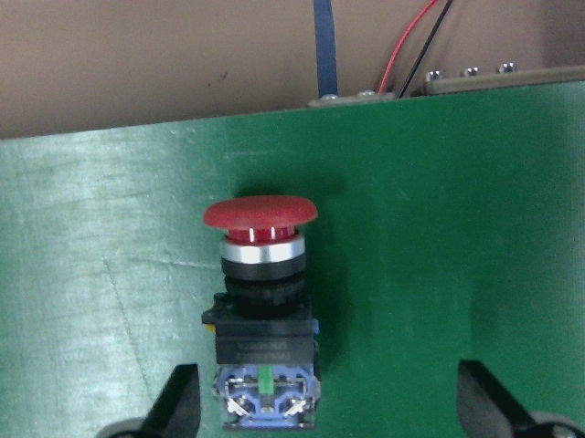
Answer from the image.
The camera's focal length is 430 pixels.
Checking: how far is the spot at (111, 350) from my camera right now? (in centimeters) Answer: about 17.6 cm
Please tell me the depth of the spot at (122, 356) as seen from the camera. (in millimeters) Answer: about 176 mm
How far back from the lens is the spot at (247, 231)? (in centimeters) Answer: about 14.2 cm
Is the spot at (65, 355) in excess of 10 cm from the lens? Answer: yes
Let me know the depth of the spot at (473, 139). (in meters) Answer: about 0.163 m
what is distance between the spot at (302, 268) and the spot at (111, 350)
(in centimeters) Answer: about 9.1 cm
